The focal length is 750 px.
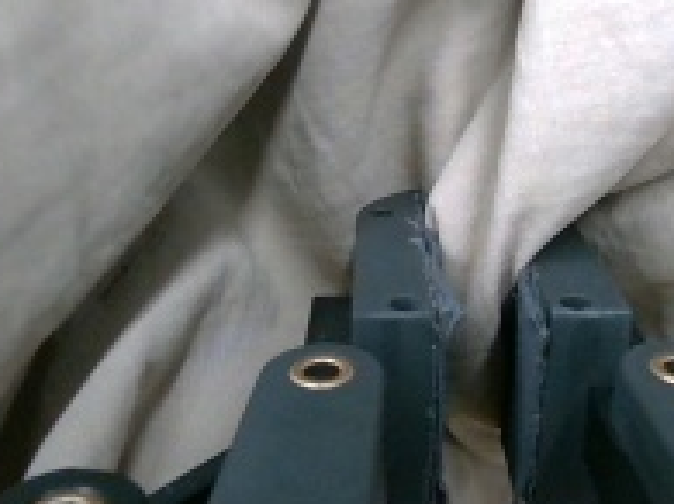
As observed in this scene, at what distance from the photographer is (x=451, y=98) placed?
3.97 inches

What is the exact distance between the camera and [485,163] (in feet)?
0.31

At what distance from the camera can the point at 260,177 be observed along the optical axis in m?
0.11

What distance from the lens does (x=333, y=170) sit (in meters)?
0.10

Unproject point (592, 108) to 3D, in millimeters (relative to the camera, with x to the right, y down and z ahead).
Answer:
(29, -16, 84)

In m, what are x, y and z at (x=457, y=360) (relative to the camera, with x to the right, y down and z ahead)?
(0.016, 0.014, 0.095)

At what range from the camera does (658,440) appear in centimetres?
6.1

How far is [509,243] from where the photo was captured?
91mm

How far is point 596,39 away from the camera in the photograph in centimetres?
8.2

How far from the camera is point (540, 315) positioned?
0.08 m

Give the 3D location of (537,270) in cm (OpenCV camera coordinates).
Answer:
(2.4, 0.2, 8.8)

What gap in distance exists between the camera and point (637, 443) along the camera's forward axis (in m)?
0.07
